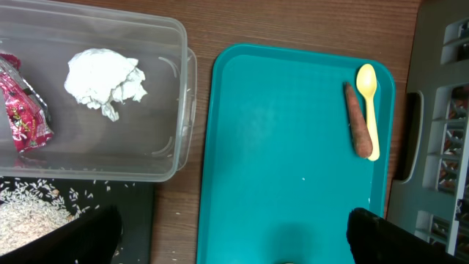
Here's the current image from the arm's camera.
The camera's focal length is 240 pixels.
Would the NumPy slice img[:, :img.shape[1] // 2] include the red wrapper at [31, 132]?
yes
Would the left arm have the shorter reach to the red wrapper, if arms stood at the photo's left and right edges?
yes
